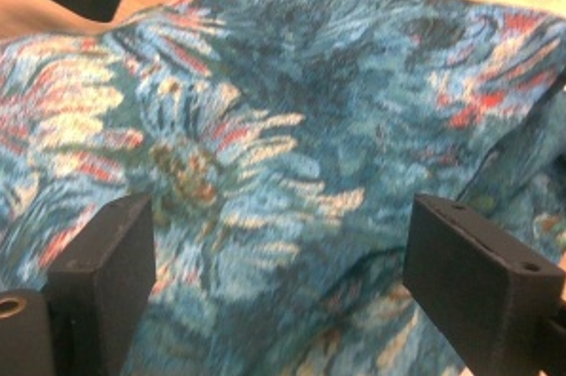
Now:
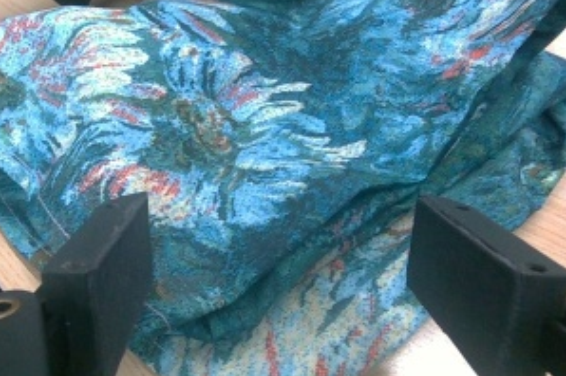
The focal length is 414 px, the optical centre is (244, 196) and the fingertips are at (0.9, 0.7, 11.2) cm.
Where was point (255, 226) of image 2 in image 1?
[242, 301]
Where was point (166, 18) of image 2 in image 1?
[144, 47]
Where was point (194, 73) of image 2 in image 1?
[175, 112]
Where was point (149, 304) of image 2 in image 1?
out of view
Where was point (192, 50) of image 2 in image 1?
[173, 85]
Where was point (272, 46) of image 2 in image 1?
[262, 72]
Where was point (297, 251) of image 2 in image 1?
[288, 334]
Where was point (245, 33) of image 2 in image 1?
[233, 59]
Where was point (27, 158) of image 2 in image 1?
out of view
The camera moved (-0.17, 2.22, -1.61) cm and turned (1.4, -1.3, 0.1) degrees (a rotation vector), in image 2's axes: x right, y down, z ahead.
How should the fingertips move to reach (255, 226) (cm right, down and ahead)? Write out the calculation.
Match in image 1: (242, 301)
Lens distortion: small
Corrected for the turn = (242, 301) rotated by (-1.4, 1.3, -0.1) degrees = (252, 312)
Disparity in y = 312 - 226 = 86 px
Pixels from centre = 312 - 196 = 116 px
Depth = (focal length * move down - pixels from centre * move ahead) / disparity = (414 * 2.22 - 116 * (-1.61)) / 86 = (919.08 - (-186.76)) / 86 = 1105.84 / 86 = 12.9 cm
Right of the camera = (x - centre x) * depth / focal length = (255 - 244) * 12.9 / 414 = 0.3 cm
Down from the camera = (y - centre y) * depth / focal length = (226 - 196) * 12.9 / 414 = 0.9 cm
Offset = (right, down, depth) - fingertips = (0.3, 0.9, 12.9) - (0.9, 0.7, 11.2) = (-0.6, 0.2, 1.7) cm
Between the fingers? no
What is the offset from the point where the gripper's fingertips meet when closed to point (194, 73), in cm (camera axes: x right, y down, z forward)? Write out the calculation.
Match in image 1: (175, 112)
Lens distortion: small
Corrected for the turn = (175, 112) rotated by (-1.4, 1.3, -0.1) degrees = (185, 123)
Disparity in y = 123 - 73 = 50 px
Pixels from centre = 123 - 196 = -73 px
Depth = (focal length * move down - pixels from centre * move ahead) / disparity = (414 * 2.22 - (-73) * (-1.61)) / 50 = (919.08 - 117.53) / 50 = 801.55 / 50 = 16.0 cm
Right of the camera = (x - centre x) * depth / focal length = (194 - 244) * 16.0 / 414 = -1.9 cm
Down from the camera = (y - centre y) * depth / focal length = (73 - 196) * 16.0 / 414 = -4.8 cm
Offset = (right, down, depth) - fingertips = (-1.9, -4.8, 16.0) - (0.9, 0.7, 11.2) = (-2.8, -5.5, 4.8) cm
Between the fingers? no
